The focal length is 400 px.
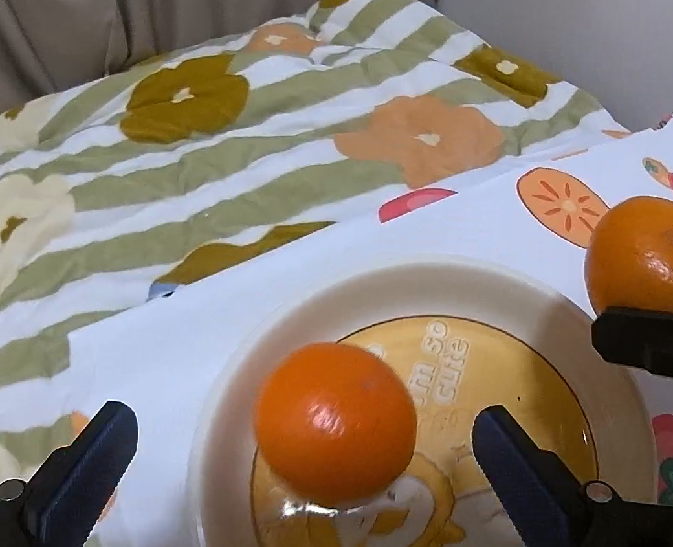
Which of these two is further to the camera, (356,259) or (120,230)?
(120,230)

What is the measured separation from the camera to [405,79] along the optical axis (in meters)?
0.683

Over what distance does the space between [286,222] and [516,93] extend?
1.890 feet

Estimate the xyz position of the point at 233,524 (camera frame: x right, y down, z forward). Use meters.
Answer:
(-0.038, 0.096, 0.128)

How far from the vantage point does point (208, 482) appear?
0.128m

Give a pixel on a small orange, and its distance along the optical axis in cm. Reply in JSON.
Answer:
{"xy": [336, 424], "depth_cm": 12.0}

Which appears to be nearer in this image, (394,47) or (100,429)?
(100,429)

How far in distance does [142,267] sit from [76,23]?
2.291 ft

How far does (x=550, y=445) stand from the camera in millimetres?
155

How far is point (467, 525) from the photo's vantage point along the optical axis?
13.7 cm

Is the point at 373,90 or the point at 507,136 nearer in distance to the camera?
the point at 507,136

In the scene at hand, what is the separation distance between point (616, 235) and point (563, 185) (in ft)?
0.654

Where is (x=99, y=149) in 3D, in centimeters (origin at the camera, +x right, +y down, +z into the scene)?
(-42.6, -23.2, 60.8)

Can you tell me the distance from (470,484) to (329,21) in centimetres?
108.7

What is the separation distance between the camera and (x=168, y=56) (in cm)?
87.9

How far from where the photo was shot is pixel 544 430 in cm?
16.0

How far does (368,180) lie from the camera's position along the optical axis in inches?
21.06

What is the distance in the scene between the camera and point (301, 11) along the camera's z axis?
106.0 centimetres

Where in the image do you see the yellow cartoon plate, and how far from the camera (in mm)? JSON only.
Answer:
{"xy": [440, 285], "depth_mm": 189}
